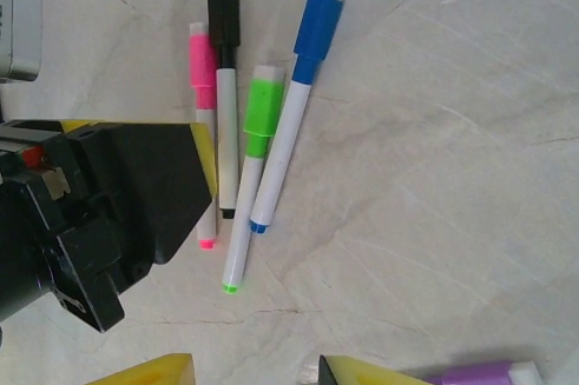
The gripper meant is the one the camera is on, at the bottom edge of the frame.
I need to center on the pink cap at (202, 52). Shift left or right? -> The answer is left.
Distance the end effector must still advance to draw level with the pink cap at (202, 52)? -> The pink cap at (202, 52): 164 millimetres.
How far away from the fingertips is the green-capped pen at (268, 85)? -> Roughly 141 millimetres.
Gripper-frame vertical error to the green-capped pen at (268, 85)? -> The gripper should go 29 millimetres up.
